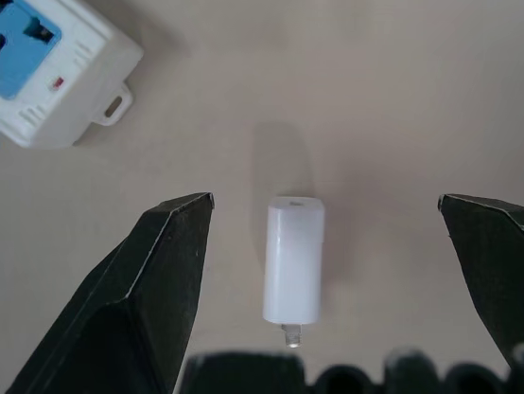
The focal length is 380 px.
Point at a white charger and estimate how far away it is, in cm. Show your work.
Pixel: (296, 218)
Endpoints: (266, 270), (321, 273)
Apparent size = √((321 - 266)² + (273 - 270)²) = 55 px
Actual size ≈ 2.4 cm
Distance = focal length × actual size / apparent size = 380 × 2.4 / 55 = 16.6 cm
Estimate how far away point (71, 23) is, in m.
0.142
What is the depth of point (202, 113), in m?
0.178
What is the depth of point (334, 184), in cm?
18.5
